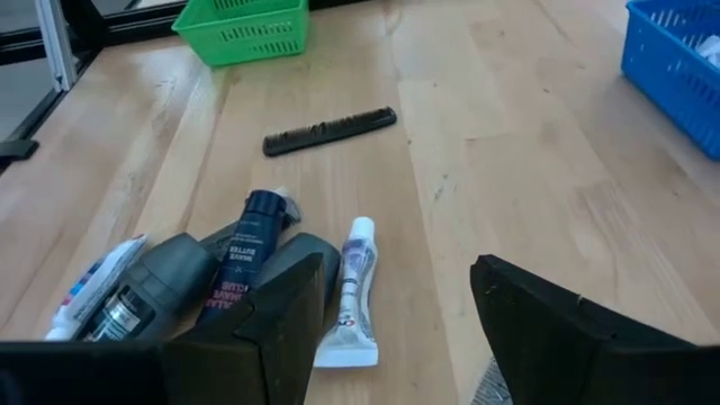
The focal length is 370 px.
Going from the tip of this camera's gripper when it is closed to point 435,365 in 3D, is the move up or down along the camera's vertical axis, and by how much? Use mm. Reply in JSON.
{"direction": "down", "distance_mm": 70}

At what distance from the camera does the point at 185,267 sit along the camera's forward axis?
0.747ft

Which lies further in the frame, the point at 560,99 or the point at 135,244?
the point at 560,99

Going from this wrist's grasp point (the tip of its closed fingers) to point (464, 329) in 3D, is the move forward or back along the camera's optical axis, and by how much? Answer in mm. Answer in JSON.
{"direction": "forward", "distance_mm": 103}

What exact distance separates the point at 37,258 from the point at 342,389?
27.9 centimetres

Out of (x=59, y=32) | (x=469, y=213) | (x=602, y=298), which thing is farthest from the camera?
(x=59, y=32)

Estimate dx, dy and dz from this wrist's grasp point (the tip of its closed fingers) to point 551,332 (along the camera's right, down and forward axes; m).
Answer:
(0.025, 0.005, -0.041)

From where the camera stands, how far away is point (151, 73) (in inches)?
18.47

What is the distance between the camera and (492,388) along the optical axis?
0.627ft

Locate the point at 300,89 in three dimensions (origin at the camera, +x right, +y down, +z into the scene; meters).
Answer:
(-0.068, -0.126, 0.394)

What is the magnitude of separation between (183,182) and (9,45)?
1.603 feet

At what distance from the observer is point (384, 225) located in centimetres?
26.7

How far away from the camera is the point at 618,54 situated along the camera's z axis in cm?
35.0

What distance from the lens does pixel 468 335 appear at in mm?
210

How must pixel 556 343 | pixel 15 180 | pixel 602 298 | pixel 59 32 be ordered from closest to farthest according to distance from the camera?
pixel 556 343 < pixel 602 298 < pixel 15 180 < pixel 59 32

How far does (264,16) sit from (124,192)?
23.7cm

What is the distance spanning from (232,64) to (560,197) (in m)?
0.40

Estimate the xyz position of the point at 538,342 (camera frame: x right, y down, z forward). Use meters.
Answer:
(0.035, 0.027, 0.073)

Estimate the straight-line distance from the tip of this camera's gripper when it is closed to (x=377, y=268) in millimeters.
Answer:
138

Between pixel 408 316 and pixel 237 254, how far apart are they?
0.12 metres

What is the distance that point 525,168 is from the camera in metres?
0.28

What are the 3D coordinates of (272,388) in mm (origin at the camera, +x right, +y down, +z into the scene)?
(-16, 32, 64)

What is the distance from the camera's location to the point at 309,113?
366 mm

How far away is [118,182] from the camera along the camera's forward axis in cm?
34.1

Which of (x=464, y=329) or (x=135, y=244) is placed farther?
(x=135, y=244)

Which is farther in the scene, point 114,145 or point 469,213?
point 114,145

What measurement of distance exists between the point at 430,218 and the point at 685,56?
0.693 ft
